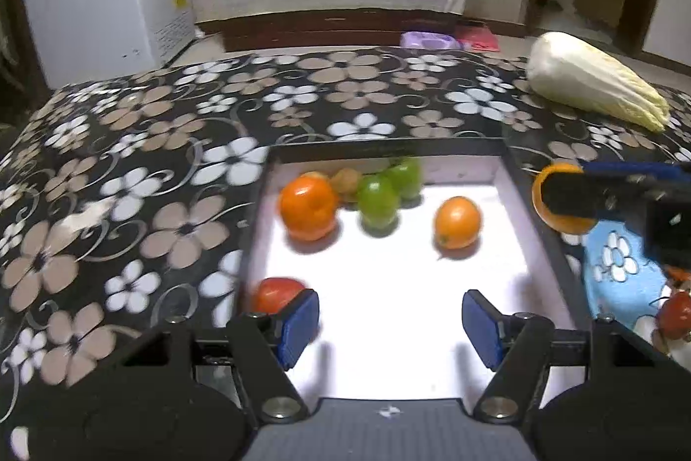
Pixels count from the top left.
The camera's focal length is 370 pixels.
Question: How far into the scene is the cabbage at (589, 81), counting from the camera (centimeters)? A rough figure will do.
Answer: 36 centimeters

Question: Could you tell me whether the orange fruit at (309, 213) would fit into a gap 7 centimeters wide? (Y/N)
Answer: Y

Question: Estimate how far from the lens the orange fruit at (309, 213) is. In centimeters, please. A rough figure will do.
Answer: 22 centimeters

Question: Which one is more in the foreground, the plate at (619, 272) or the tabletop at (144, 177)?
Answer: the plate

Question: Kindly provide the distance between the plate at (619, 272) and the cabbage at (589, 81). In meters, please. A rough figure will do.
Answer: 0.24 meters

